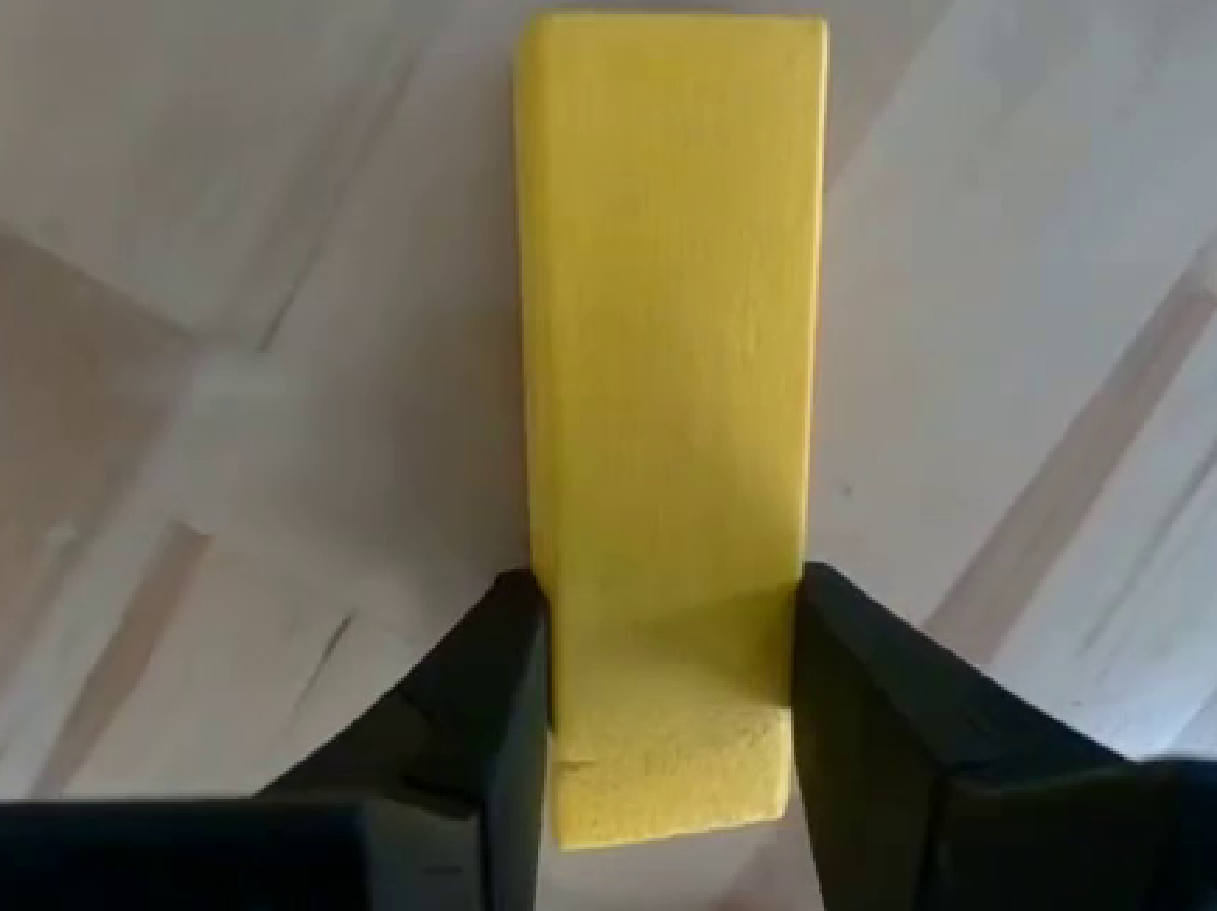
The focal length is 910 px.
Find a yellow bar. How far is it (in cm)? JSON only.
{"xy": [671, 368], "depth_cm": 9.1}
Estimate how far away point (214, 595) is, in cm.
11.3
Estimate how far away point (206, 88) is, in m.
0.098
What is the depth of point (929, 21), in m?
0.102
